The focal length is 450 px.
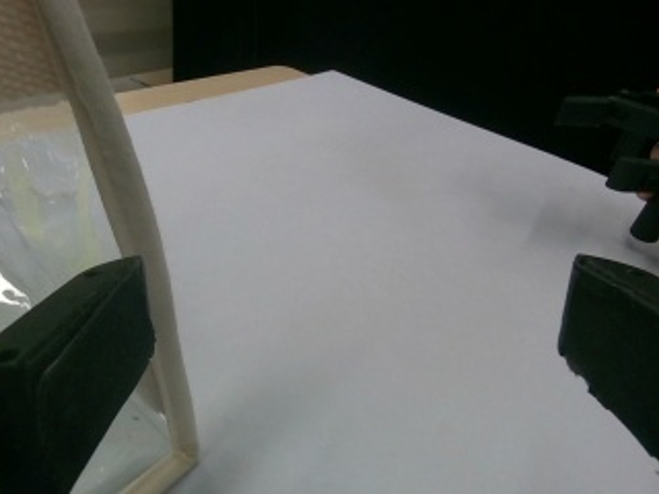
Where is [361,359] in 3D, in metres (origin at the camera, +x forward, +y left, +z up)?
(0.257, -0.018, -0.064)

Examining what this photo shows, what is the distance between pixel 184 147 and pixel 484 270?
28.9 centimetres

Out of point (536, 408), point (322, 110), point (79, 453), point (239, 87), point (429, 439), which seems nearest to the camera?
point (79, 453)

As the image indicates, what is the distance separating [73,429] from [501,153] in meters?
0.570

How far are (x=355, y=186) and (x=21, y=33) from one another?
349mm

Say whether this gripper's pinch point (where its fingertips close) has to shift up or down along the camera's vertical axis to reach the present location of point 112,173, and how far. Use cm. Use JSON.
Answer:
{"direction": "up", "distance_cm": 2.4}

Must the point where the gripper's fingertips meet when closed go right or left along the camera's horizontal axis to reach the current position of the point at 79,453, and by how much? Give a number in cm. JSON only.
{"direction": "left", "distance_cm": 4.2}

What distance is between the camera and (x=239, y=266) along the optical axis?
298 mm

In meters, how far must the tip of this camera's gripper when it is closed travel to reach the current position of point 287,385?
0.137

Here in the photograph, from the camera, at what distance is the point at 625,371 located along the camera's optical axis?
0.256 ft

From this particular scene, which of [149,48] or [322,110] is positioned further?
[149,48]

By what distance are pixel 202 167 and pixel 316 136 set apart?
0.150 meters

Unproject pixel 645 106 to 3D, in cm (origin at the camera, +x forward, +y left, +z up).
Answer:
(37.5, -26.0, 11.6)

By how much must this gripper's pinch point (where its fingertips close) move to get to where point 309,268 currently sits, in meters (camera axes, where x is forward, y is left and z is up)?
(0.198, 0.019, -0.008)

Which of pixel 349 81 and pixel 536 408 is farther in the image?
pixel 349 81

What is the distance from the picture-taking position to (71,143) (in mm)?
377

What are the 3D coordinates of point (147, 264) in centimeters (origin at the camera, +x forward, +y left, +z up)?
(10.9, 4.5, -0.4)

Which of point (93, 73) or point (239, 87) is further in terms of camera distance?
point (239, 87)

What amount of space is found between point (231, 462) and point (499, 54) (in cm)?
100.1

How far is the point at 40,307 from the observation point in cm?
6.9

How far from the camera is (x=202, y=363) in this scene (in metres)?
0.231

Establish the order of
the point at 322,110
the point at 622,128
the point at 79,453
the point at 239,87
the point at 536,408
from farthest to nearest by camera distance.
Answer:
the point at 239,87 > the point at 322,110 > the point at 622,128 > the point at 536,408 > the point at 79,453

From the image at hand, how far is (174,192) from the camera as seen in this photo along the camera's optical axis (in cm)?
35.3

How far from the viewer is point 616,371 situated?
0.080 meters

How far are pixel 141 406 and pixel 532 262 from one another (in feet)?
1.033

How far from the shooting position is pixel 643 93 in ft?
1.266

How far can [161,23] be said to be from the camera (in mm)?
1708
